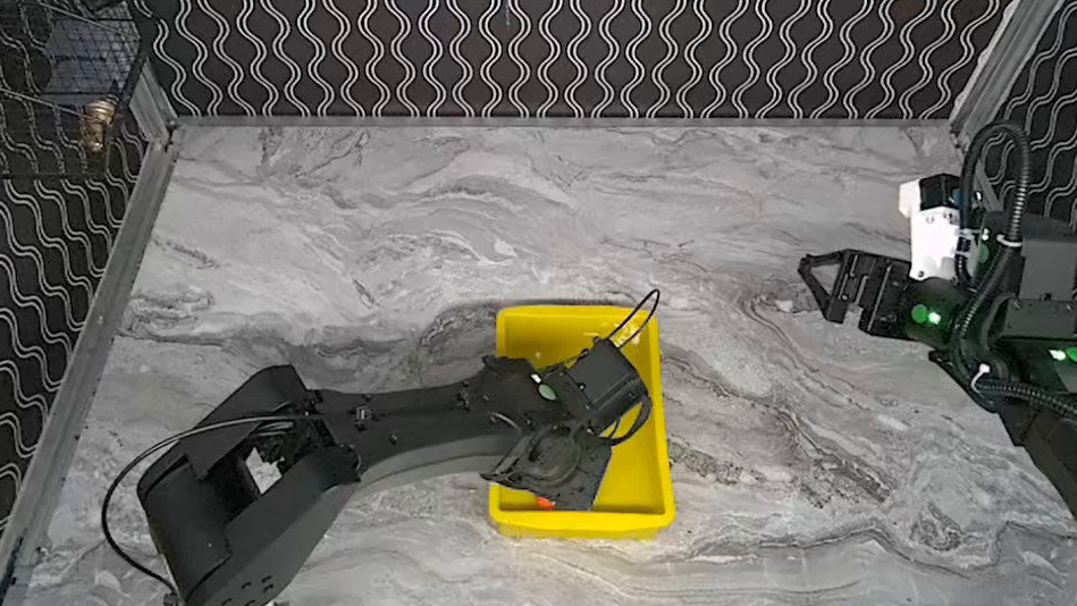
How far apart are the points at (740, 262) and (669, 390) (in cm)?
22.0
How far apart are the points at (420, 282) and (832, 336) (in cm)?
50.5
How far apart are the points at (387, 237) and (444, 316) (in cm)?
14.3
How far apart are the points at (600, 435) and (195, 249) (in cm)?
62.7
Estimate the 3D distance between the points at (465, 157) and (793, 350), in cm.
50.5
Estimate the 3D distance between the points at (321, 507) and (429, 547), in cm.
44.4
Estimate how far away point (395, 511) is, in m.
0.88
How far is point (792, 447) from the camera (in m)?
0.93
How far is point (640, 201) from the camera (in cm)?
114.9
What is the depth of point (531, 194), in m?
1.15
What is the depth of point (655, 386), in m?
0.89
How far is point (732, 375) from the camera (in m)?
0.98
